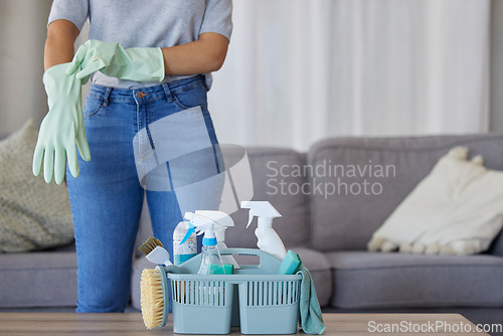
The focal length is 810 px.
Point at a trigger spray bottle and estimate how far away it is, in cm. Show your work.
Pixel: (266, 227)
Endpoints: (255, 201), (281, 260)
Span in pixels = sqrt((281 - 255)**2 + (260 - 201)**2) = 64 px
Actual span ~ 13.8 cm
Depth = focal length * actual span / span in pixels = 810 * 13.8 / 64 = 174.7 cm
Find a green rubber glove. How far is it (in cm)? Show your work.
Pixel: (60, 127)
Endpoints: (57, 183), (64, 63)
Span in pixels = sqrt((64 - 57)**2 + (183 - 63)**2) = 120 px
Actual span ~ 27.7 cm
Depth = focal length * actual span / span in pixels = 810 * 27.7 / 120 = 187.0 cm
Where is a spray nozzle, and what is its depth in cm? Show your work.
Pixel: (206, 224)
Endpoints: (187, 229), (232, 220)
Span in pixels = sqrt((232 - 187)**2 + (229 - 220)**2) = 46 px
Actual span ~ 9.7 cm
Depth = focal length * actual span / span in pixels = 810 * 9.7 / 46 = 170.8 cm
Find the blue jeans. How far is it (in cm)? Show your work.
Pixel: (123, 186)
Endpoints: (87, 311), (159, 86)
Span in pixels = sqrt((159 - 87)**2 + (311 - 86)**2) = 236 px
Actual span ~ 60.6 cm
Depth = focal length * actual span / span in pixels = 810 * 60.6 / 236 = 208.0 cm
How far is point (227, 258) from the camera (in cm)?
175.8
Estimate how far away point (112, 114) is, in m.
2.088
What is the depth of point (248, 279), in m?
1.677
